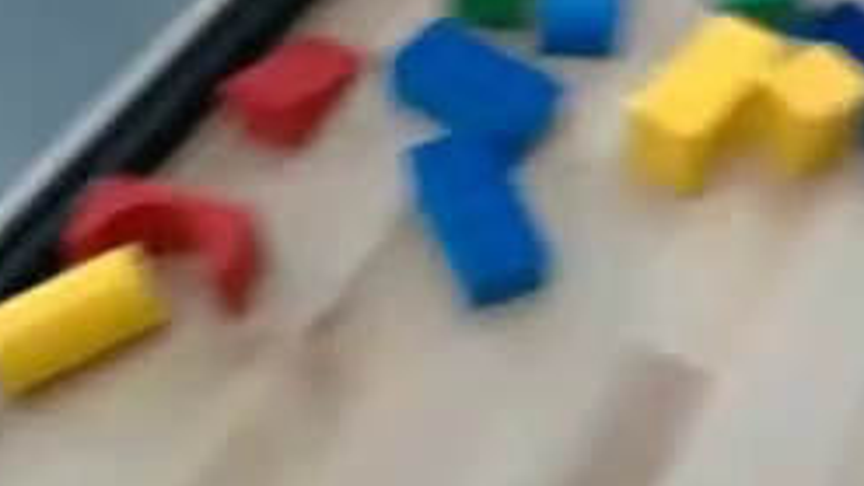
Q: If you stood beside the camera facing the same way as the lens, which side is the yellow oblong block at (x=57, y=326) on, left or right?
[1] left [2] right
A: [1]
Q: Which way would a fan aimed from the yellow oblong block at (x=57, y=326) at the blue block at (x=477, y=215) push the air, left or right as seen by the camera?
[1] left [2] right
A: [2]
